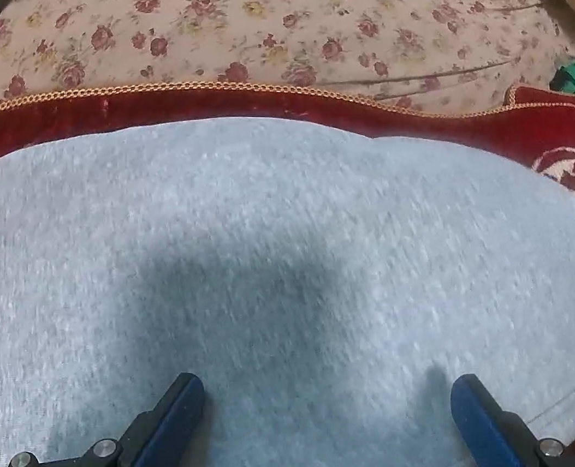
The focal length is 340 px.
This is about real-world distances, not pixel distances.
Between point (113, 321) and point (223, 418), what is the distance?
0.172ft

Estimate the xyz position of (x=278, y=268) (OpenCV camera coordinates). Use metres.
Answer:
(-0.003, 0.013, 0.127)

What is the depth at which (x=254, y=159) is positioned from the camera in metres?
0.156

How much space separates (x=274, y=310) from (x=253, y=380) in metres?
0.027

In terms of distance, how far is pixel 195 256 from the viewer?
0.126 meters

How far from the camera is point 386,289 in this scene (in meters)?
0.126

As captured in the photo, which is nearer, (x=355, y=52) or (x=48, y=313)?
(x=48, y=313)

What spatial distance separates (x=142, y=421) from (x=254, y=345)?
0.047 m

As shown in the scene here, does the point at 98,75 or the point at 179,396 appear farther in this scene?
the point at 98,75

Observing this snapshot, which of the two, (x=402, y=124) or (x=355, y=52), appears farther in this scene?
(x=402, y=124)

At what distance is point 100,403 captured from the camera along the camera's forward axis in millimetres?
89

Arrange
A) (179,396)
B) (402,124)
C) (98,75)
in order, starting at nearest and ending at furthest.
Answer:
(179,396)
(98,75)
(402,124)

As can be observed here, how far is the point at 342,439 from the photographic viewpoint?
92mm

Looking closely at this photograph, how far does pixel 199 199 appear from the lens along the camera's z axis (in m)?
0.139

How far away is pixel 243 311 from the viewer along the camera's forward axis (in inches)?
4.60

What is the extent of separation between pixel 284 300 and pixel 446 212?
0.091 m

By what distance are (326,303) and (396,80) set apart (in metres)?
0.369

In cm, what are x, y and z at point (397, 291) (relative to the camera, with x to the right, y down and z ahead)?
(4.4, 2.2, 12.6)

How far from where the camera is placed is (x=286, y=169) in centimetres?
15.3

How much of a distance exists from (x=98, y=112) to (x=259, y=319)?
30.4 cm

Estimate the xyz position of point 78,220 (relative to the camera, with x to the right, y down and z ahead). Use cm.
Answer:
(-9.3, -0.9, 12.8)

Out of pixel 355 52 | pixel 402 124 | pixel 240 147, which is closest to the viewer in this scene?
pixel 240 147

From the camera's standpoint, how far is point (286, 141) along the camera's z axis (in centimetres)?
16.6
